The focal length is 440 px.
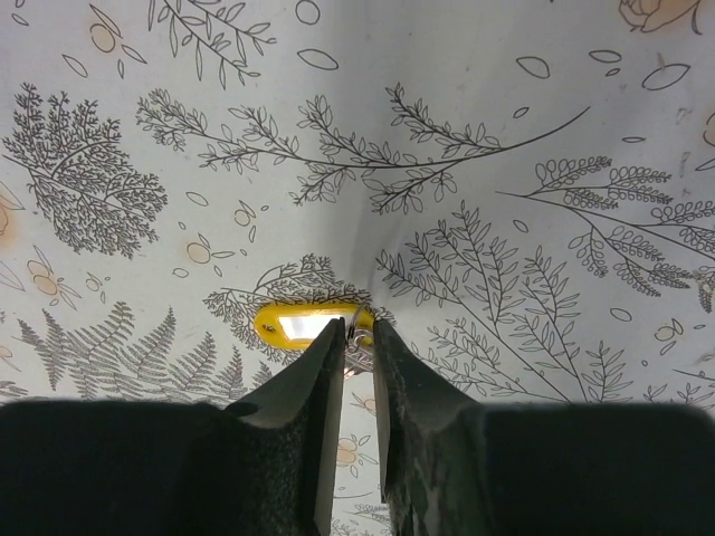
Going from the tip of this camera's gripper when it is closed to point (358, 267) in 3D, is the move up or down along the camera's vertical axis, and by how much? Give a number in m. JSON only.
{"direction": "up", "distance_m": 0.020}

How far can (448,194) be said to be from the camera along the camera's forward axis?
131 mm

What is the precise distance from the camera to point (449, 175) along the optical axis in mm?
128

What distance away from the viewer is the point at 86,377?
219 millimetres

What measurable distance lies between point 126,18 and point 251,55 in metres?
0.037

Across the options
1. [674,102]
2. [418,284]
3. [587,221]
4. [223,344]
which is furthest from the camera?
[223,344]

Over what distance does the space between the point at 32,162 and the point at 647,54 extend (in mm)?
191

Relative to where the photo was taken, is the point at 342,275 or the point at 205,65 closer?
the point at 205,65

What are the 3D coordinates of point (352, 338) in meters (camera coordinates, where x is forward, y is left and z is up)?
(0.165, 0.003, -0.025)

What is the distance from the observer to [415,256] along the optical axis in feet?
0.475

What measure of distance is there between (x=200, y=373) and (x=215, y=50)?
0.138m

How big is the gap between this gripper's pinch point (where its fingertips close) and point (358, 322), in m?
0.011

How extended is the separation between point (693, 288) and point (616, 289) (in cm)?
2.2

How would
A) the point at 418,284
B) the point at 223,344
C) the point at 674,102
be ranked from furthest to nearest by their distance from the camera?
the point at 223,344 → the point at 418,284 → the point at 674,102

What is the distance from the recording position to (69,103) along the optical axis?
5.42 inches

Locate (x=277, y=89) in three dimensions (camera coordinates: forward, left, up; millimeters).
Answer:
(123, 24, 52)

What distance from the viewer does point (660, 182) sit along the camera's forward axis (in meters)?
0.118

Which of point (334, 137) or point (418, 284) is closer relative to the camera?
point (334, 137)

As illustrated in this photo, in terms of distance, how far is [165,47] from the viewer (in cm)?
12.3

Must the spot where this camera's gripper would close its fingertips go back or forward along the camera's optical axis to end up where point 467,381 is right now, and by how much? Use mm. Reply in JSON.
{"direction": "forward", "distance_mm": 22}

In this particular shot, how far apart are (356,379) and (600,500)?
0.156 metres

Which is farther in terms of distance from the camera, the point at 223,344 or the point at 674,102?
the point at 223,344

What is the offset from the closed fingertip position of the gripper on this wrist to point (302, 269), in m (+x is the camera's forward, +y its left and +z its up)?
(0.007, 0.020, 0.020)

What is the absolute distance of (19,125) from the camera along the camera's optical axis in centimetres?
14.6

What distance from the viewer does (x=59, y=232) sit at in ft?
0.552

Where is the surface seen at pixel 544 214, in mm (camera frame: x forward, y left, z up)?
(129, -54, 17)

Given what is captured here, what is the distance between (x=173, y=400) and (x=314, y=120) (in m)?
0.160
